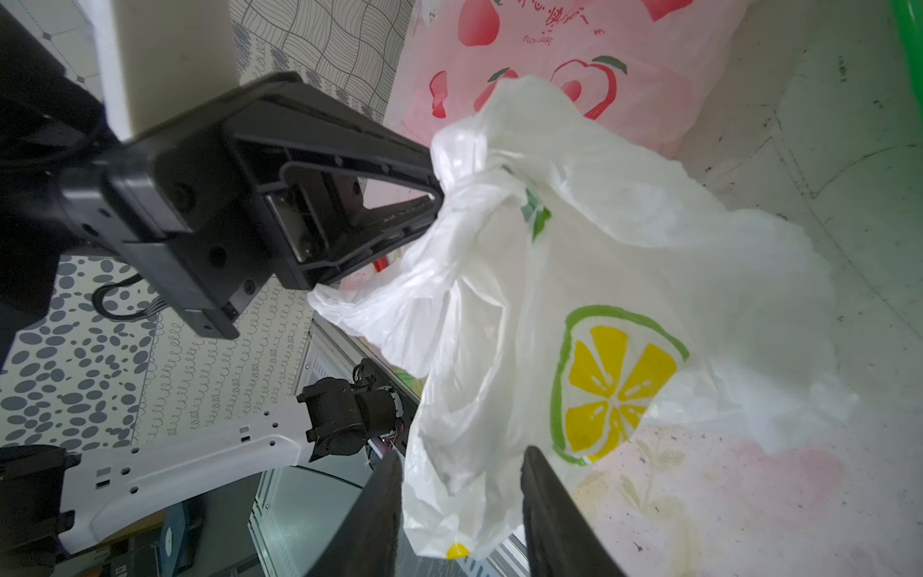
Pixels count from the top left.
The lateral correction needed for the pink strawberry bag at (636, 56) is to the right.
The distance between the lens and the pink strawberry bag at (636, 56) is 25.5 cm.
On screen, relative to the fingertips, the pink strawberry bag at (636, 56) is higher.
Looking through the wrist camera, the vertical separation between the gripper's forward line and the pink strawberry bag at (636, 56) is 12.3 cm up.
